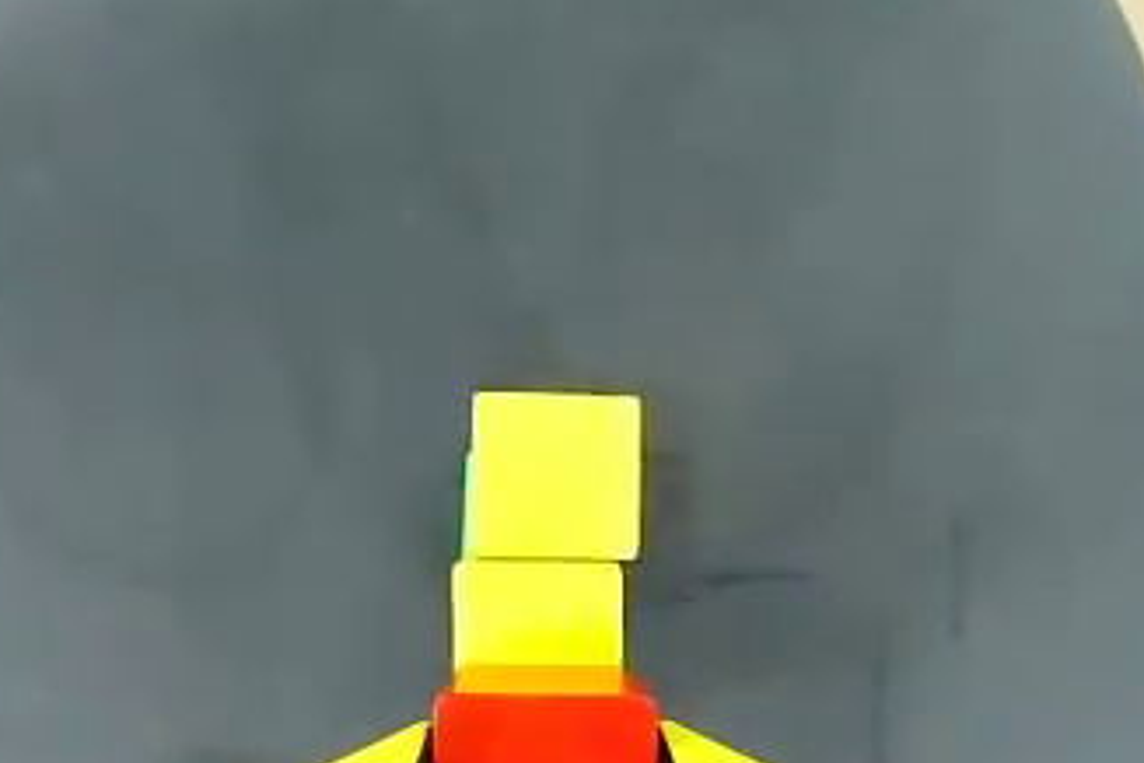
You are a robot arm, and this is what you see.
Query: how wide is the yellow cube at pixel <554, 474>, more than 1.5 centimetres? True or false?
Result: true
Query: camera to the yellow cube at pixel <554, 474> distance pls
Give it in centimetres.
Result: 13.0 centimetres
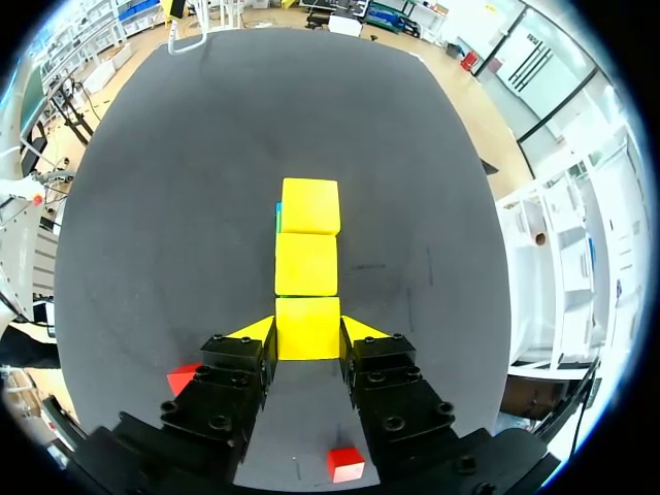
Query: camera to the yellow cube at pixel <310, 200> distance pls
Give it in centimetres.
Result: 11.2 centimetres
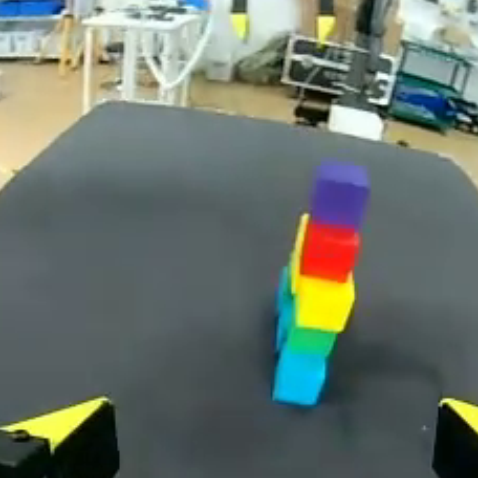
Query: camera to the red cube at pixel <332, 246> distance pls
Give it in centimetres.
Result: 25.4 centimetres
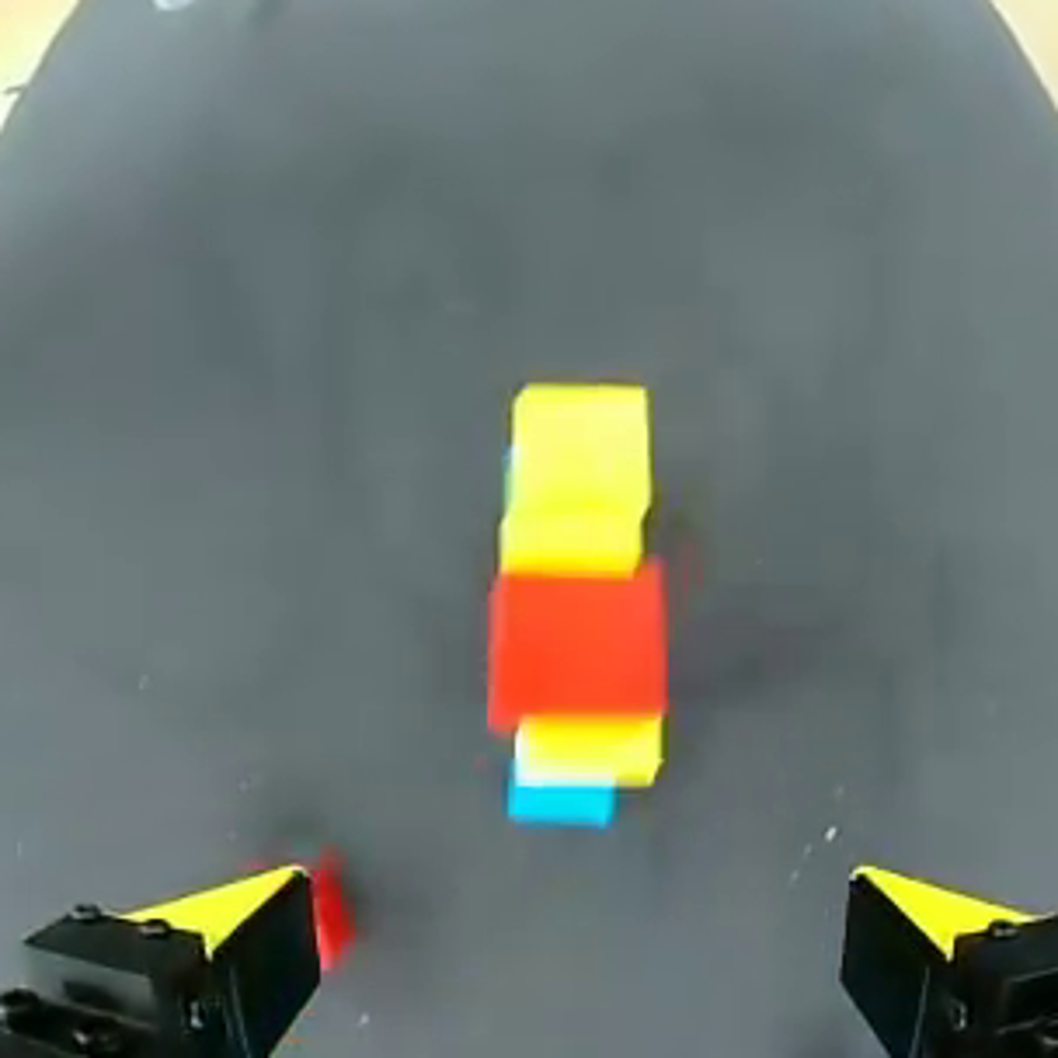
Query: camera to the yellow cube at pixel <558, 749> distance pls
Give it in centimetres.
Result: 15.7 centimetres
